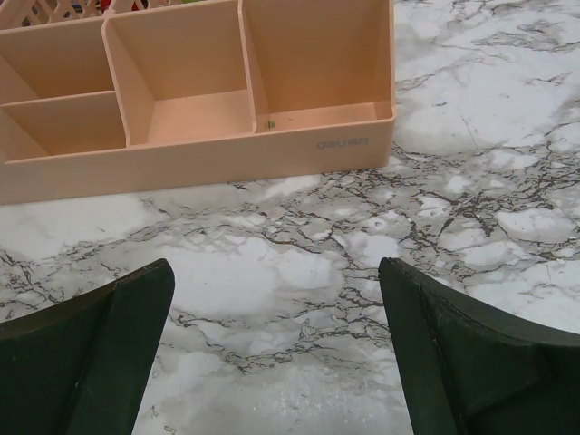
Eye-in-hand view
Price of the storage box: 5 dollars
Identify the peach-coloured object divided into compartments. It is a desk organiser.
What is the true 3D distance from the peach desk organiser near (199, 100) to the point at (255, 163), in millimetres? 69 mm.
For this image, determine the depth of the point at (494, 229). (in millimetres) 204 mm.
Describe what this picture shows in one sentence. Two dark gripper fingers reach over a white marble-patterned surface, with an empty-looking peach compartmented organiser at the top left and part of a slatted basket behind it.
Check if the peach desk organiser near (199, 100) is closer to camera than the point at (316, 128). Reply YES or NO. NO.
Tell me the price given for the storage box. The storage box is priced at 5 dollars.
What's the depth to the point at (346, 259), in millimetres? 206 mm.
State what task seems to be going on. Unclear; the gripper is open and holding nothing
